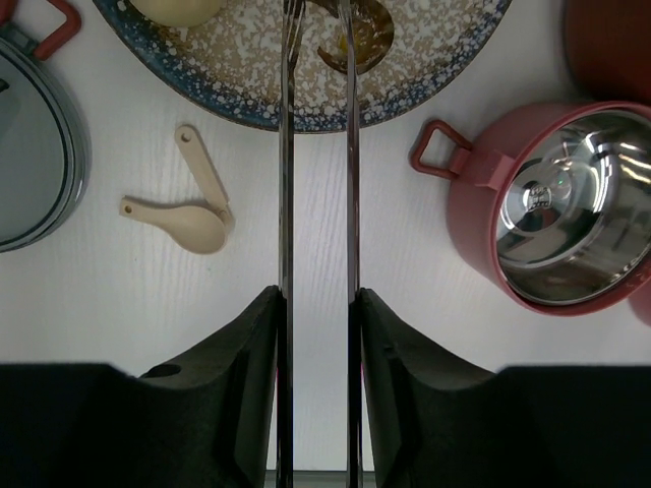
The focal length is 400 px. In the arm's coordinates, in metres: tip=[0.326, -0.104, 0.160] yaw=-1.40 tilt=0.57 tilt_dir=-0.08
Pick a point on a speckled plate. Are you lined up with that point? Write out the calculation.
Speckled plate: at (222, 63)
Where the gripper would land: (291, 210)
Error right in the picture ≈ -0.043 m
Error up in the picture ≈ 0.097 m
Picture right, in the arm's axes = (cos(yaw), sin(yaw)) = (cos(-1.40), sin(-1.40)) = (0.170, -0.985)
Picture up, in the arm's axes = (-sin(yaw), cos(yaw)) = (0.985, 0.170)
Move = error right × picture right + error up × picture up = -0.043 × (0.170, -0.985) + 0.097 × (0.985, 0.170) = (0.088, 0.059) m
New position = tip + move = (0.326, -0.104) + (0.088, 0.059) = (0.414, -0.045) m
Distance to move = √(0.088² + 0.059²) = 0.106 m
Lined up (within 0.02 m)? 0.106 ≥ 0.02, so no
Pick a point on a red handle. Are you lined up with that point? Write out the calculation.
Red handle: at (71, 25)
Where the gripper would land: (291, 210)
Error right in the picture ≈ -0.128 m
Error up in the picture ≈ 0.114 m
Picture right, in the arm's axes = (cos(yaw), sin(yaw)) = (cos(-1.40), sin(-1.40)) = (0.170, -0.985)
Picture up, in the arm's axes = (-sin(yaw), cos(yaw)) = (0.985, 0.170)
Move = error right × picture right + error up × picture up = -0.128 × (0.170, -0.985) + 0.114 × (0.985, 0.170) = (0.091, 0.145) m
New position = tip + move = (0.326, -0.104) + (0.091, 0.145) = (0.417, 0.041) m
Distance to move = √(0.091² + 0.145²) = 0.171 m
Lined up (within 0.02 m)? 0.171 ≥ 0.02, so no
